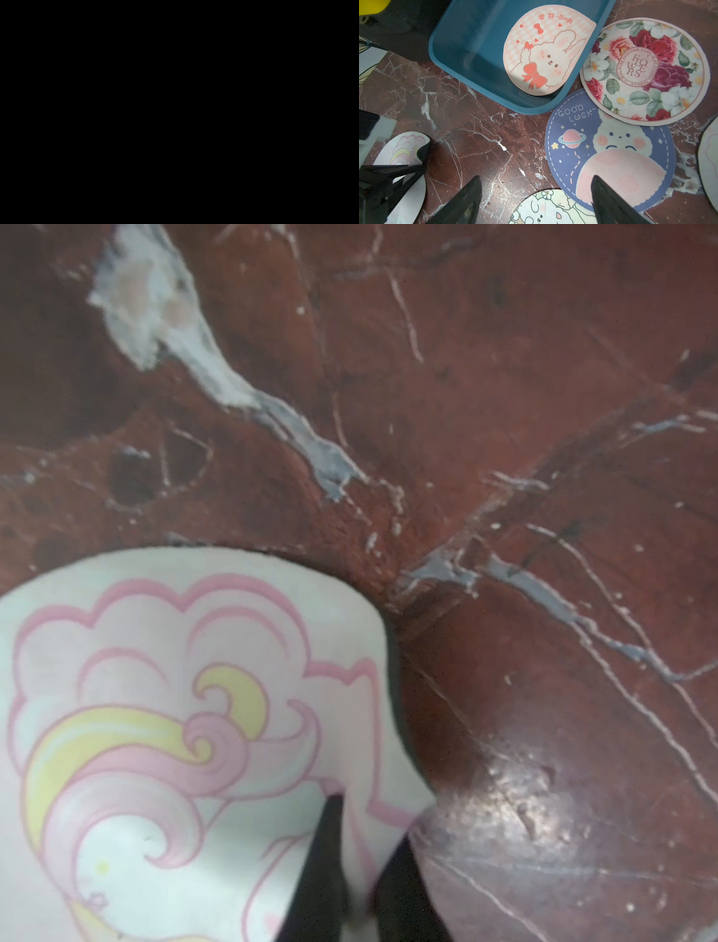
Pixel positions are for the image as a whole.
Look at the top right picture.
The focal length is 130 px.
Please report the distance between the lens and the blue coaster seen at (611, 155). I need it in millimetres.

187 millimetres.

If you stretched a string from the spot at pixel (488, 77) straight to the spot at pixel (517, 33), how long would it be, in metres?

0.100 metres.

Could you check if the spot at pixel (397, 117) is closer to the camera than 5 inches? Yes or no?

No.

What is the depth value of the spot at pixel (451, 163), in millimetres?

236 millimetres.

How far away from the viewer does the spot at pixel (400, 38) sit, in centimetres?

21.0 centimetres.

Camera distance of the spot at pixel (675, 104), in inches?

7.2 inches.

